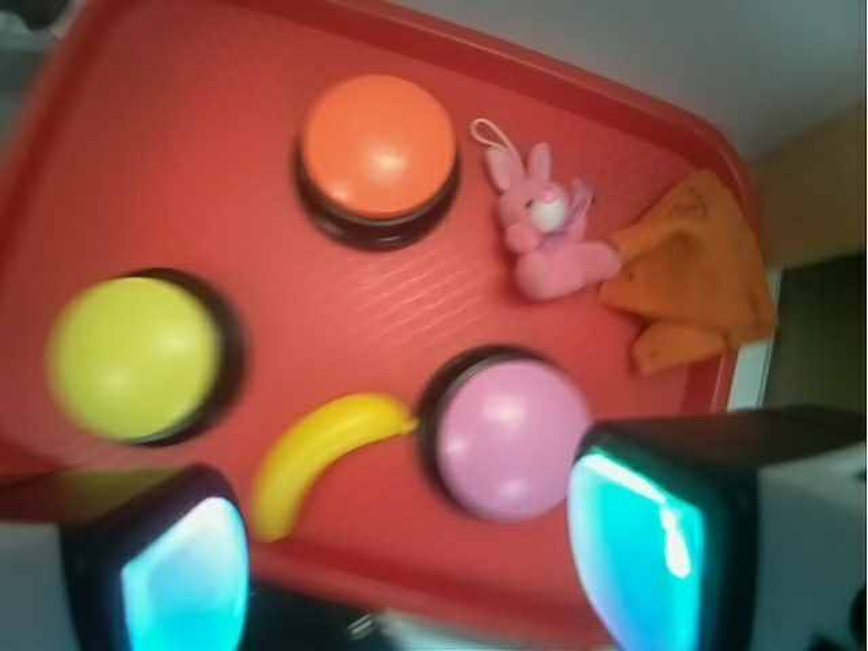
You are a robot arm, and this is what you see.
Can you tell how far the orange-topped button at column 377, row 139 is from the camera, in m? 0.210 metres.
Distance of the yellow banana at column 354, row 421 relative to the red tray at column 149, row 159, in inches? 6.9 inches.
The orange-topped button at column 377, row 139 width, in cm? 7.4 centimetres.
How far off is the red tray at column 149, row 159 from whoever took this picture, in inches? 9.0 inches.
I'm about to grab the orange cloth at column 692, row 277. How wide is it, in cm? 8.3 centimetres.
